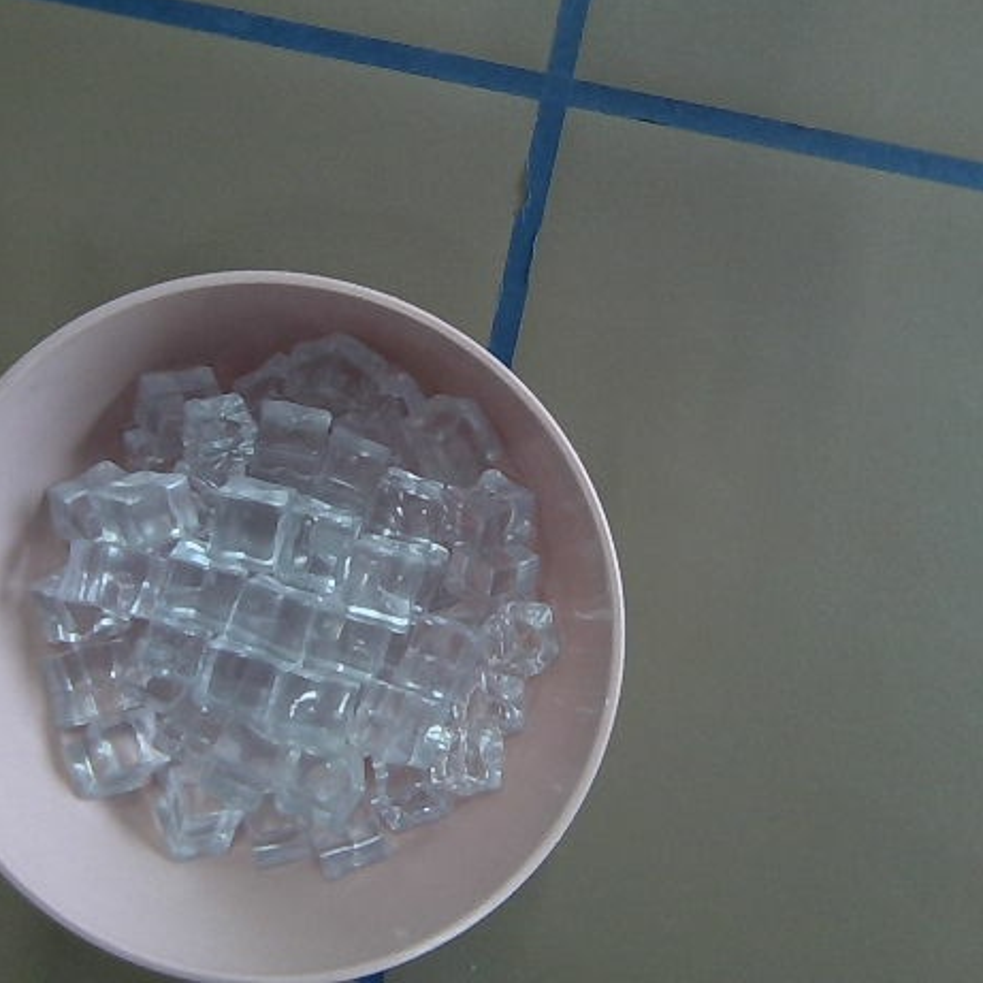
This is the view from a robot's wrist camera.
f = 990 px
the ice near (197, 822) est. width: 2.7 centimetres
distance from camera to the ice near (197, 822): 32.5 centimetres
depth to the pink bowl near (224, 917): 30.8 centimetres
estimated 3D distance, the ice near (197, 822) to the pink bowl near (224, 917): 3.2 centimetres
